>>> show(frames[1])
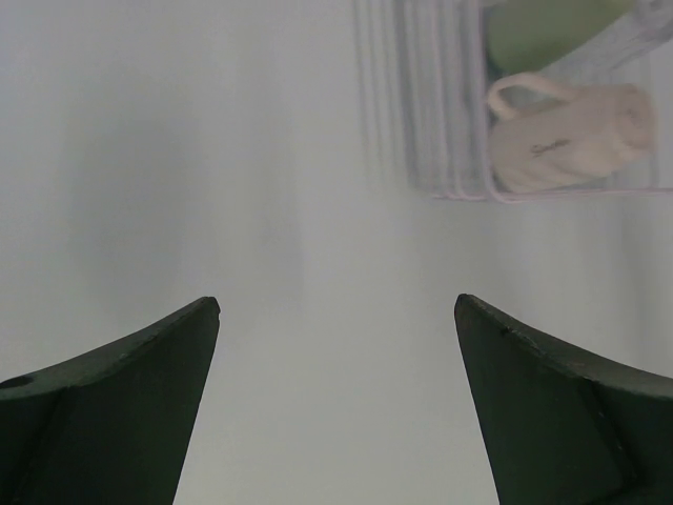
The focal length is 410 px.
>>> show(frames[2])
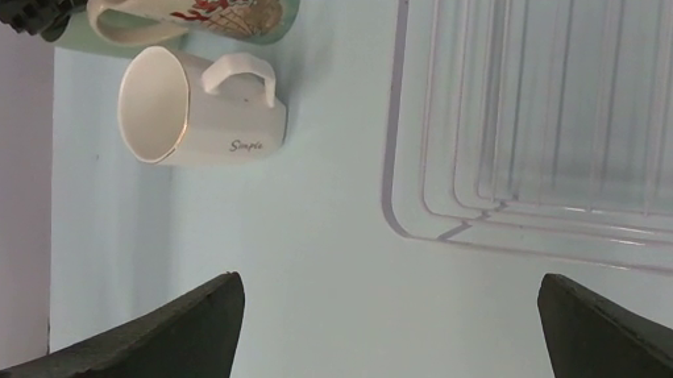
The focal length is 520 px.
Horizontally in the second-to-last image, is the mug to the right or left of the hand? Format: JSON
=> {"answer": "right"}
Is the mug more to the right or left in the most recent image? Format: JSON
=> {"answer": "left"}
